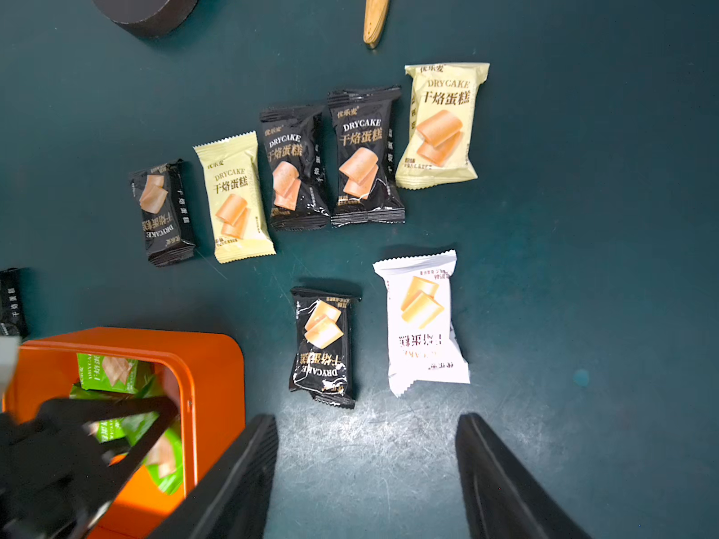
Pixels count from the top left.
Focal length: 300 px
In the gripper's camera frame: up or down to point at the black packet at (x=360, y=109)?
up
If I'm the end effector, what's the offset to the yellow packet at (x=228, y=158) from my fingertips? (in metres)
left 0.102 meters; up 0.052 meters; forward 0.193 meters
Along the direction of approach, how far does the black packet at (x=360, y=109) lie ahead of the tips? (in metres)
0.176 meters
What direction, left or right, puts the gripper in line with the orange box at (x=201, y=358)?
left
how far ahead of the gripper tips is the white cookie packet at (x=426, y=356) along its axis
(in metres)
0.096 meters
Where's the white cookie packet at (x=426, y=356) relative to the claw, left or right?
right
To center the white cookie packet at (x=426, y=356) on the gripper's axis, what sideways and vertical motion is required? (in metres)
right 0.050 meters; down 0.054 meters
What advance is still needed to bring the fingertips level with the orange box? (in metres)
0.108 meters
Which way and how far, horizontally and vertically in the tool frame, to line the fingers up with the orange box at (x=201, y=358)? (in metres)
left 0.112 meters; down 0.068 meters
